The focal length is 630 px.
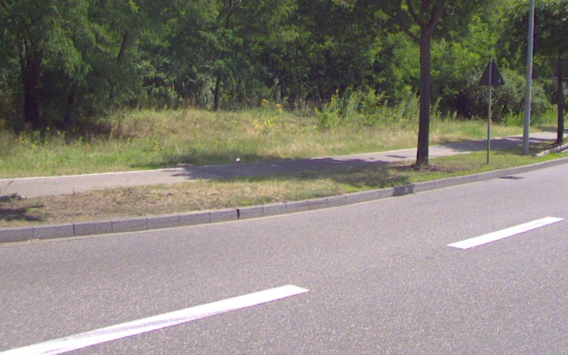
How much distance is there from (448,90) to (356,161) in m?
19.6

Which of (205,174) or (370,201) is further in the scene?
(205,174)

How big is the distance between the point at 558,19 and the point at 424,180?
11839 millimetres

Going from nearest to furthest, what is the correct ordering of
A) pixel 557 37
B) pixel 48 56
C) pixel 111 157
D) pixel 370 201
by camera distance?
1. pixel 370 201
2. pixel 111 157
3. pixel 48 56
4. pixel 557 37

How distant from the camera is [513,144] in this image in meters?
23.6

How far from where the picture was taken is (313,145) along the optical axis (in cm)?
1949

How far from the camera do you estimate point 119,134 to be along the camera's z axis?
63.2ft

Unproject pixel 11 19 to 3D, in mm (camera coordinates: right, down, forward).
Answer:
(-7798, -4303, 17267)

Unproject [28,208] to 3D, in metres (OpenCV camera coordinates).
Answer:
(-3.53, 0.41, 8.61)

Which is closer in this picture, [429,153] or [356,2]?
[356,2]

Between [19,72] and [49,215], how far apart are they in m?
13.2

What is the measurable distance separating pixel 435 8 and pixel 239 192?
834 centimetres

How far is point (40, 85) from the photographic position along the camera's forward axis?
19.7 m

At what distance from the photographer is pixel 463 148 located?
70.0 feet

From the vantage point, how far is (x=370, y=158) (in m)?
17.2

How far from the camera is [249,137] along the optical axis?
20.1 m

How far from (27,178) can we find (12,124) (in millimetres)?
8115

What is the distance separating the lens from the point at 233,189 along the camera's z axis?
10.7m

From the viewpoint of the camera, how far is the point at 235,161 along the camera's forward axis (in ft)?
51.0

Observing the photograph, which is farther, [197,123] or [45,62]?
[197,123]

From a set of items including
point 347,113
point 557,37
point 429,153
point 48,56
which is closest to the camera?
point 48,56

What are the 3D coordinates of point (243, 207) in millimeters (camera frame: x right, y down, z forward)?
(-623, 433, 9709)

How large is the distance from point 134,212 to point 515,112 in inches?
1246
